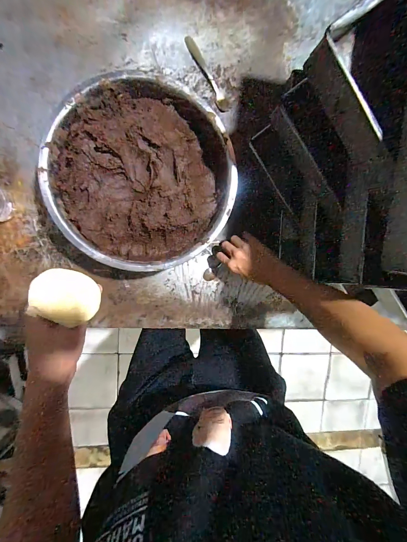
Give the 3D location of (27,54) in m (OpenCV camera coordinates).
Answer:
(-0.380, -0.467, 0.585)

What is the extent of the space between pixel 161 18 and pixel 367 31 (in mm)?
488

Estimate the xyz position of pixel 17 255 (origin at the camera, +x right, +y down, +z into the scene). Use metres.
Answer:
(-0.416, -0.035, 0.606)

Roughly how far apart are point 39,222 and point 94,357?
1.034 metres

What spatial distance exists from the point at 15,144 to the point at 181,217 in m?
0.410

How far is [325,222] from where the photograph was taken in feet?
1.554

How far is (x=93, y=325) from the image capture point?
656mm

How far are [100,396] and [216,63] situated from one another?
151.8 centimetres

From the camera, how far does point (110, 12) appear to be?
1.931ft

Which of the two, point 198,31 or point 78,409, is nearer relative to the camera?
point 198,31

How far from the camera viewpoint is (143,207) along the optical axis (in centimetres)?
50.9

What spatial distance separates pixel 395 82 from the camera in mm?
327

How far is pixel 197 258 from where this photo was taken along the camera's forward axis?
0.660 metres

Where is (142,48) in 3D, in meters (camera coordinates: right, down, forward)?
(-0.136, -0.500, 0.608)

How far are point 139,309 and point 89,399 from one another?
3.429ft

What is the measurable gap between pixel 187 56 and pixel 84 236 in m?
0.478

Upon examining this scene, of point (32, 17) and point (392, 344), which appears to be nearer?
point (392, 344)

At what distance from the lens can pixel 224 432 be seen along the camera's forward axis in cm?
32.5

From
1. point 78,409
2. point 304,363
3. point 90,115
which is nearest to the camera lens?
point 90,115

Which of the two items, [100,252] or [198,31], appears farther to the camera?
[198,31]

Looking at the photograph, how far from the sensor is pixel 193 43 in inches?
24.06

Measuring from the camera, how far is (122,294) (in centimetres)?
64.8

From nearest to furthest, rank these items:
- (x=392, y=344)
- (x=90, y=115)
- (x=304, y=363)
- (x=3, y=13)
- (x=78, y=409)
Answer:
(x=392, y=344)
(x=90, y=115)
(x=3, y=13)
(x=78, y=409)
(x=304, y=363)
